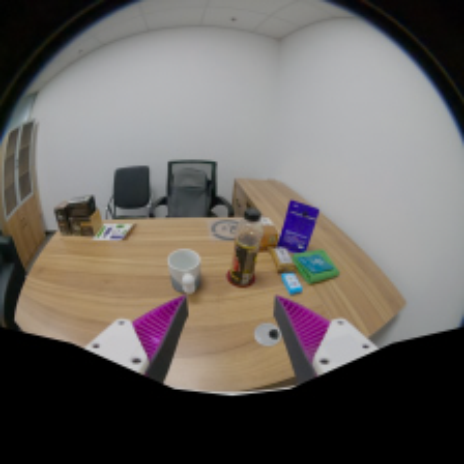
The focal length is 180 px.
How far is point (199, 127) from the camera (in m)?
1.511
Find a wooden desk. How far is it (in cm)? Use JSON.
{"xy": [104, 284], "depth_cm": 43.7}
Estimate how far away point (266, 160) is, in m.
1.821
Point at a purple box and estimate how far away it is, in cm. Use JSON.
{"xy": [301, 222], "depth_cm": 65.8}
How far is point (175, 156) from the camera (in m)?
1.594
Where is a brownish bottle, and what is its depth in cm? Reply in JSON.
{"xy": [245, 255], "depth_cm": 46.6}
